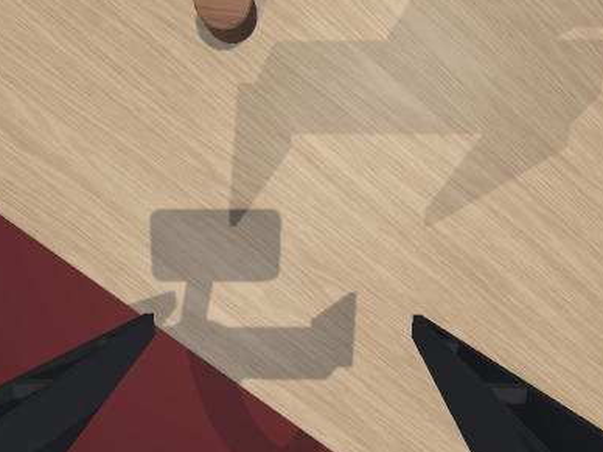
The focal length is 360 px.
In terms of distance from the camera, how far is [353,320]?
0.232m

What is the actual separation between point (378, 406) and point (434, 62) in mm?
221

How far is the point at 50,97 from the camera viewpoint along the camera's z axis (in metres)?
0.213

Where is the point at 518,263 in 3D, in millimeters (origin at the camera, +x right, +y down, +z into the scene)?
(136, 24, 224)

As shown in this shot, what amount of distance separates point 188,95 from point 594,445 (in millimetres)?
223

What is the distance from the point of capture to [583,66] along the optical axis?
206 millimetres

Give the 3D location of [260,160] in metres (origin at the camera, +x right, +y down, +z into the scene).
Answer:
(-0.025, -0.039, 0.217)

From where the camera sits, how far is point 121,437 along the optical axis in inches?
50.54

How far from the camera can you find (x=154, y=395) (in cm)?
125.4

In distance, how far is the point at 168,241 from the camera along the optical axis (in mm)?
225

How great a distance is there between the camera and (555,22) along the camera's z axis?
0.202 metres

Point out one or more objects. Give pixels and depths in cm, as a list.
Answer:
- cylinder [226, 3]: 18.2 cm

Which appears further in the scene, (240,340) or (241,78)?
(240,340)

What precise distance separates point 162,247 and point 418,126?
0.173 metres

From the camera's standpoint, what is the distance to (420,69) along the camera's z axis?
0.207 metres

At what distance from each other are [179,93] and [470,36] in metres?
0.168
